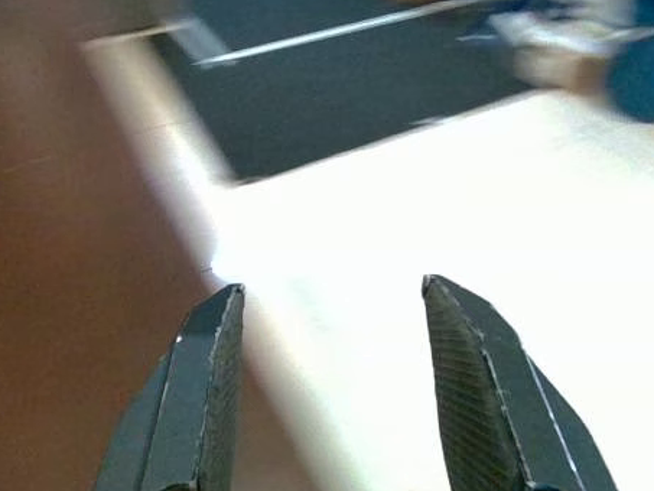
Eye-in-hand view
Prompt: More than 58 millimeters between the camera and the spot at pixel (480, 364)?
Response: Yes

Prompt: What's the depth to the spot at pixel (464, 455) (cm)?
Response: About 8 centimeters

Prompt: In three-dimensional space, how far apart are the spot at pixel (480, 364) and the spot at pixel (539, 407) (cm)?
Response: About 1 centimeter

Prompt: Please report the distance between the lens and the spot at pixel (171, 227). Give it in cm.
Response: About 28 centimeters

